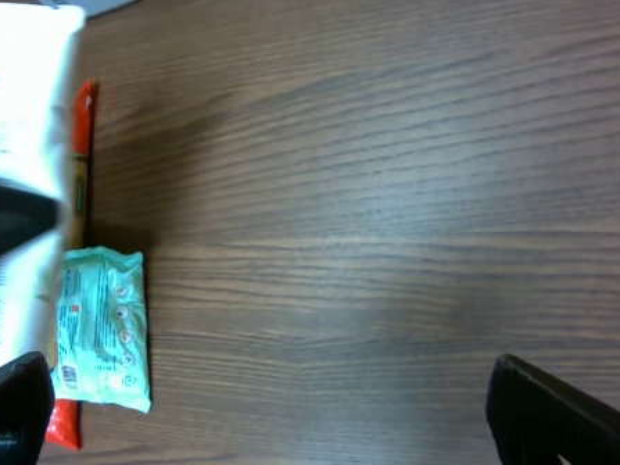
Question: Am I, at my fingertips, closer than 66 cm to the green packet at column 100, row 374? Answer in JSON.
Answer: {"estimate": true}

